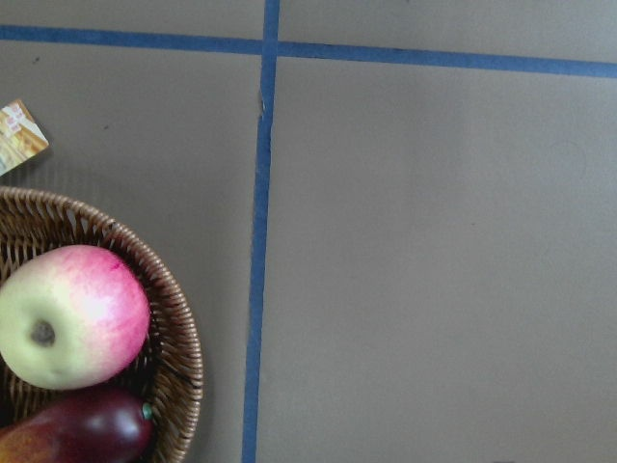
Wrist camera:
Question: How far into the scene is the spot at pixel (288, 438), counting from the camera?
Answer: 0.329 metres

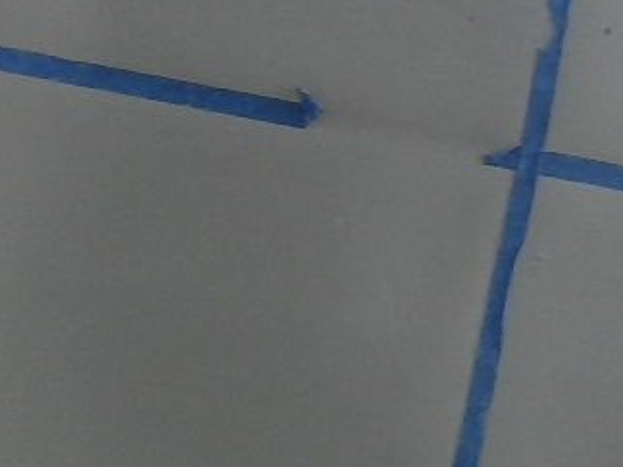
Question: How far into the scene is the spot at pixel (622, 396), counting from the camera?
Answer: 0.355 metres

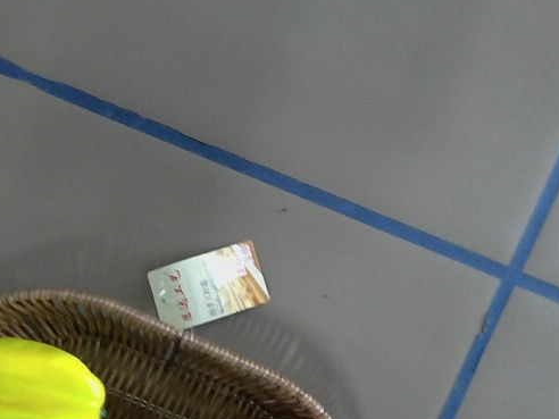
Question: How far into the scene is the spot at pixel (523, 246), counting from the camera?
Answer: 0.359 metres

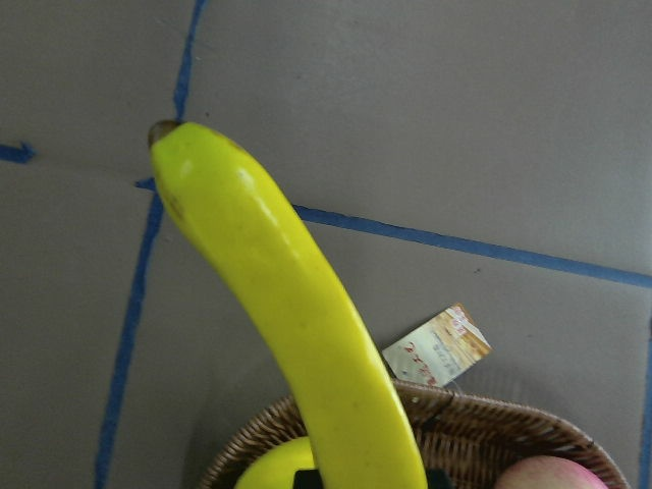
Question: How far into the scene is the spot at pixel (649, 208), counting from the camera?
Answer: 0.394 metres

